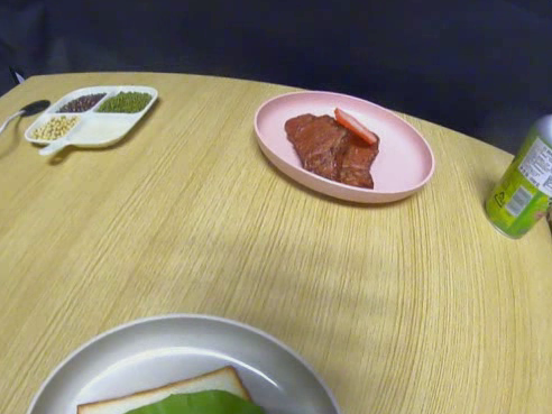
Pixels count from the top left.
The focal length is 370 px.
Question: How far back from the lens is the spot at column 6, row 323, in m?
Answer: 0.215

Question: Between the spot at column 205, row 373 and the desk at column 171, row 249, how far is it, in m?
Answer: 0.125

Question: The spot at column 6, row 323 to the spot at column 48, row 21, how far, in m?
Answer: 0.869

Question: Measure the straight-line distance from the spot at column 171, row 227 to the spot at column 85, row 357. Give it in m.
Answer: 0.149

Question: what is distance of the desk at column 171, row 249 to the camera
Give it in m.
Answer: 0.287

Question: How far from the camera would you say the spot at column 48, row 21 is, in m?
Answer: 0.682

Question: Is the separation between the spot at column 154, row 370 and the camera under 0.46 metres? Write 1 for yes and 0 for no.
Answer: 1

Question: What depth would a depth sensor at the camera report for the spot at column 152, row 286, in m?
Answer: 0.258

